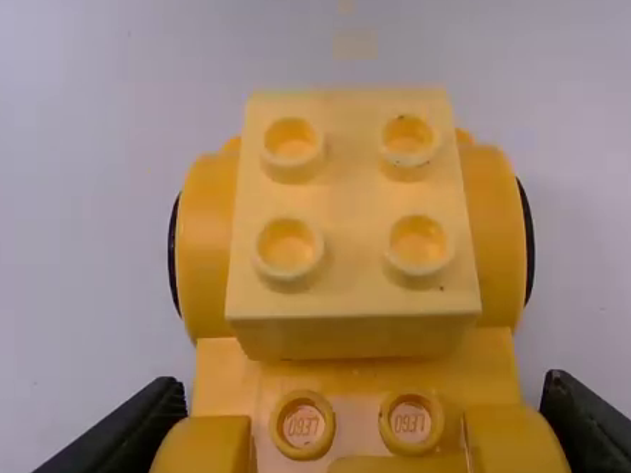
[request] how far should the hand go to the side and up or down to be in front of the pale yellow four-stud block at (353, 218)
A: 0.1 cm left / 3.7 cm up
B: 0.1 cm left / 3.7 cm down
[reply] A
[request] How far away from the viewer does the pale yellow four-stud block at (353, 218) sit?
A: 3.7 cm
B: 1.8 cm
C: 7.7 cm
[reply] C
